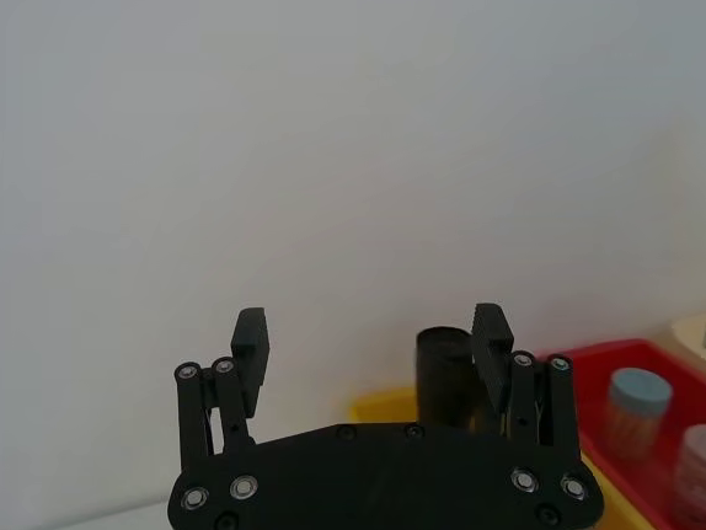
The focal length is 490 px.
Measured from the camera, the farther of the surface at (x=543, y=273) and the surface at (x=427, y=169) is the surface at (x=543, y=273).
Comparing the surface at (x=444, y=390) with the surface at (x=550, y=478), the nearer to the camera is the surface at (x=550, y=478).
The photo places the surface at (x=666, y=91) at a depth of 480 mm.
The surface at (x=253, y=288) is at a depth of 405 mm.
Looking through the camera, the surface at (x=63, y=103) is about 329 mm away.
